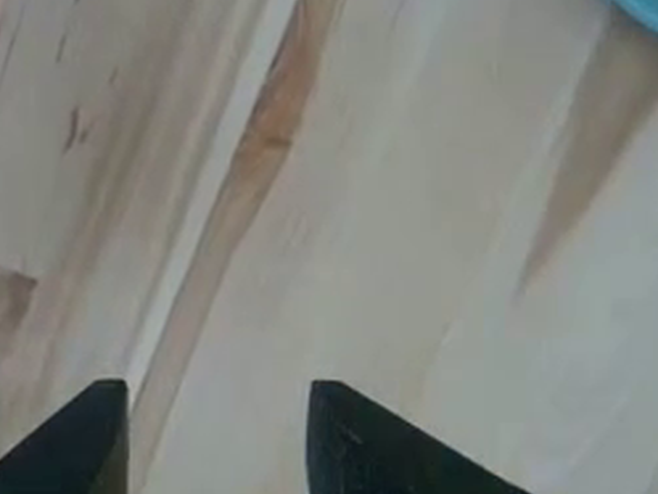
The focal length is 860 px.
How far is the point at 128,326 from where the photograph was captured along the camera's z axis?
10.87 inches

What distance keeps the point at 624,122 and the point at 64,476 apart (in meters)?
0.263

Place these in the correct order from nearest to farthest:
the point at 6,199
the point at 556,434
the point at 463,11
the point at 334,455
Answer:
the point at 334,455 → the point at 6,199 → the point at 463,11 → the point at 556,434

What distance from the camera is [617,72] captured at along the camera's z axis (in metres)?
0.298

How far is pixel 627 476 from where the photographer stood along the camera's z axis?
0.319 m

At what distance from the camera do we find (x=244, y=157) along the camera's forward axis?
0.277m

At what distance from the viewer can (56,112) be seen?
26.3cm

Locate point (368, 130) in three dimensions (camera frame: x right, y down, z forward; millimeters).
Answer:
(11, -37, 284)

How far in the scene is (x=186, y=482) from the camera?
287mm

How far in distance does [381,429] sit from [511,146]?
0.216 meters

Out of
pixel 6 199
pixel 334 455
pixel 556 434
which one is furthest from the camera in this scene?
pixel 556 434

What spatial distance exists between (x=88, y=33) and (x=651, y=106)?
0.182 meters

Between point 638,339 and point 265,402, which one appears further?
point 638,339

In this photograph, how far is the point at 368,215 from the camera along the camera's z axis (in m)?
0.288

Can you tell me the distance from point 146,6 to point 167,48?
0.048 feet

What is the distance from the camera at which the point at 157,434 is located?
0.283 metres

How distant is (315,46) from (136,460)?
149 millimetres

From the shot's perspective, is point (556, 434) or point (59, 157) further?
point (556, 434)

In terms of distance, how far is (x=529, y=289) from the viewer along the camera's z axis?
0.992ft

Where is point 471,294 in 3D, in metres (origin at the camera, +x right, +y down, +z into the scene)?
(0.045, 0.016, 0.299)

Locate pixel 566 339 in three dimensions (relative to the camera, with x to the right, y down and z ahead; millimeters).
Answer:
(77, 31, 307)

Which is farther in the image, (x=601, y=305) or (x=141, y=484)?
(x=601, y=305)

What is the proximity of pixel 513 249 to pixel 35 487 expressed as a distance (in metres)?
0.245
